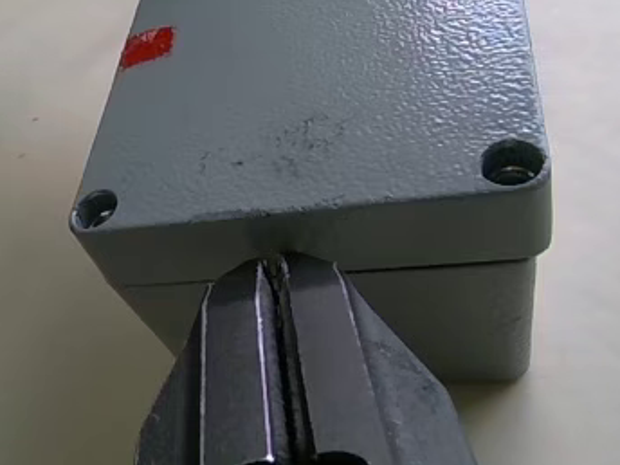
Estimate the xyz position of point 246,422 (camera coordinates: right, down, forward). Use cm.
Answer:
(-0.6, 1.8, 6.6)

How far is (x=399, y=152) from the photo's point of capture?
96mm

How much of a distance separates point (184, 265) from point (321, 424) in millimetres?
50

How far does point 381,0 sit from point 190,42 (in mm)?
33

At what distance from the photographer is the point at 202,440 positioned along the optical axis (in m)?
0.065

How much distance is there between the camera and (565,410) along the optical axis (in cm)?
13.4

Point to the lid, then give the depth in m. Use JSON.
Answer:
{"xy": [327, 60], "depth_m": 0.112}

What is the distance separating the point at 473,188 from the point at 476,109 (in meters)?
0.014

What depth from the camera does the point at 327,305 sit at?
86 millimetres

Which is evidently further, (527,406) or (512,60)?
(527,406)

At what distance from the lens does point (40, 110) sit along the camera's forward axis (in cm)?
23.4

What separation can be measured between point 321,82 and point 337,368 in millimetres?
52

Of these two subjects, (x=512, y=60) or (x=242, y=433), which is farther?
(x=512, y=60)

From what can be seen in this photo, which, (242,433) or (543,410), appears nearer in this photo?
(242,433)

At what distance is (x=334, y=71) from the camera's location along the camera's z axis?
110 millimetres

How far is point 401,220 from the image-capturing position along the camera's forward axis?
0.094 metres

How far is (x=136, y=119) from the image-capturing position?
11.4 cm

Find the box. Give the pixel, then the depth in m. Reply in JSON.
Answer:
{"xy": [453, 318], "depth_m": 0.115}

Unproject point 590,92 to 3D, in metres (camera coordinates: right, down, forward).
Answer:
(0.066, -0.033, 0.176)
